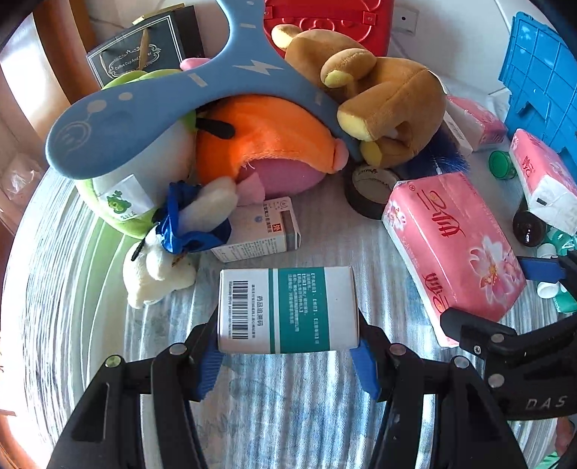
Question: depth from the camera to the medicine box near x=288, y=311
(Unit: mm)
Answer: 85 millimetres

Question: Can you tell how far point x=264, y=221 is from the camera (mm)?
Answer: 151 millimetres

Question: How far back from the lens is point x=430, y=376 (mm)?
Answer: 59 millimetres

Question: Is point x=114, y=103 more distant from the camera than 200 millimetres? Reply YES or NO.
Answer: NO

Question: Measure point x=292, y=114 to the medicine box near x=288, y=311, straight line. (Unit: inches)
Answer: 5 inches

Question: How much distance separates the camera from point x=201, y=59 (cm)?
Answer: 12 centimetres

